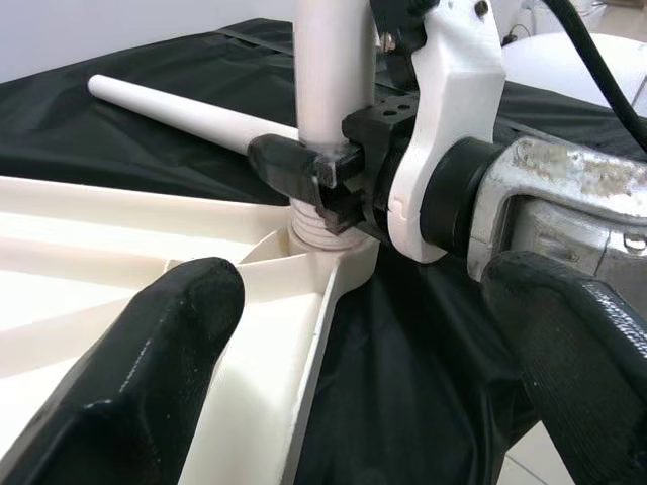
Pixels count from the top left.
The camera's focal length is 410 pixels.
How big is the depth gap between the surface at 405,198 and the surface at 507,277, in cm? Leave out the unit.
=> 5.3
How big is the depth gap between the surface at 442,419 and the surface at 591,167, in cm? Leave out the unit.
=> 4.7
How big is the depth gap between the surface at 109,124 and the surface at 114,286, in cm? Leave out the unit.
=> 10.5
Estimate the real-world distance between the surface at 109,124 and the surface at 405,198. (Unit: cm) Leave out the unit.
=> 27.0
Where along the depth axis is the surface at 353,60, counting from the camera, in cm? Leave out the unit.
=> 15.2
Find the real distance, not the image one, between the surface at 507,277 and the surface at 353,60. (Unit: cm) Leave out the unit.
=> 10.5
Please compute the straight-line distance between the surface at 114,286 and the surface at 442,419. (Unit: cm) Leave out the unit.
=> 16.8
